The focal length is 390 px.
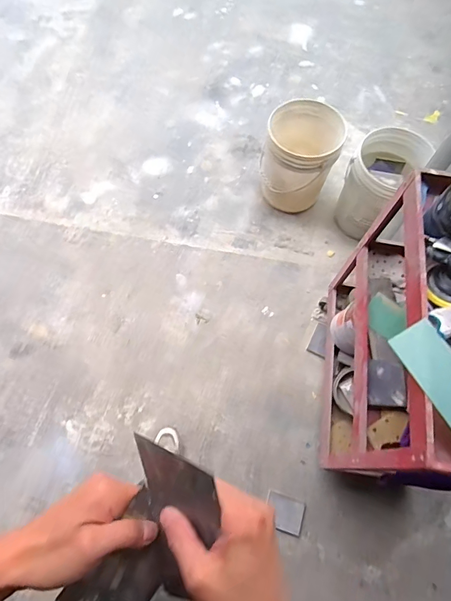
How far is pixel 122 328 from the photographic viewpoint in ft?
4.89

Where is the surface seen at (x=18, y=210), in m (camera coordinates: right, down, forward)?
(-0.921, -0.398, 1.734)

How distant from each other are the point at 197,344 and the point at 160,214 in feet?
2.03

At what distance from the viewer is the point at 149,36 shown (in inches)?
81.99

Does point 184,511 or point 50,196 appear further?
point 50,196

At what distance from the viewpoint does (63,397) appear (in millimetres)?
1383

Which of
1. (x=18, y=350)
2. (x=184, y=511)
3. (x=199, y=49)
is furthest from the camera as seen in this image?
(x=199, y=49)

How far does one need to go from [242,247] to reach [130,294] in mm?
499

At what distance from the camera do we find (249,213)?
1689 millimetres

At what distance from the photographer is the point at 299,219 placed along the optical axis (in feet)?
5.51

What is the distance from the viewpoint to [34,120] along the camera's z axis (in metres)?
1.89

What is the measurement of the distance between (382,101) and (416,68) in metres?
0.35

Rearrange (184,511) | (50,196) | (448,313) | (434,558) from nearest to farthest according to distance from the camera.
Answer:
1. (184,511)
2. (448,313)
3. (434,558)
4. (50,196)

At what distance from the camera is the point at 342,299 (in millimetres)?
1466

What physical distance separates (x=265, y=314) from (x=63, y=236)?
91.0cm

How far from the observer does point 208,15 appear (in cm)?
215.2

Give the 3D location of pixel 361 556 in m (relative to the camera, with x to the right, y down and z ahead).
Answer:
(0.427, 0.801, 1.221)

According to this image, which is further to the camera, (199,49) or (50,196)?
(199,49)

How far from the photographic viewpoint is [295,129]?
59.98 inches

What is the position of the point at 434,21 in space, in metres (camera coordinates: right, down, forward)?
(1.073, -1.431, 2.001)

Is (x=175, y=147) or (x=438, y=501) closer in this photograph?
(x=438, y=501)

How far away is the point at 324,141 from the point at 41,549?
60.81 inches

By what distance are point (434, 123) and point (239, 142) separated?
962mm
